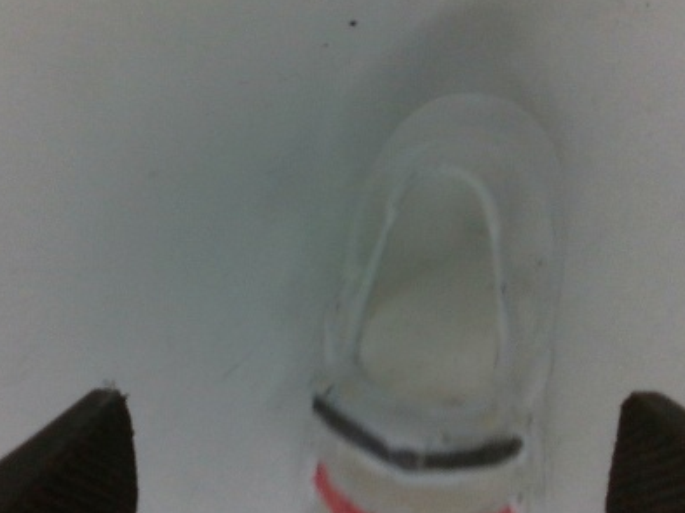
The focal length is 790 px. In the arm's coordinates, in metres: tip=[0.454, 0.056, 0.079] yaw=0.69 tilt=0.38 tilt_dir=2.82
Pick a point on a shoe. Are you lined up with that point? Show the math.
Shoe: at (440, 335)
Spot straight below the gripper: (408, 382)
Gap right in the image ≈ 0.007 m
Gap up in the image ≈ 0.011 m
Image right, in the arm's axes = (cos(yaw), sin(yaw)) = (cos(0.69), sin(0.69)) = (0.771, 0.637)
Image up, in the arm's axes = (-sin(yaw), cos(yaw)) = (-0.637, 0.771)
Move = gap right * image right + gap up * image up = 0.007 * (0.771, 0.637) + 0.011 * (-0.637, 0.771) = (-0.002, 0.013) m
New position = tip + move = (0.454, 0.056) + (-0.002, 0.013) = (0.452, 0.069) m
Length of the move = sqrt((-0.002)^2 + 0.013^2) = 0.013 m
Lined up (within 0.02 m)? 0.013 < 0.02, so yes
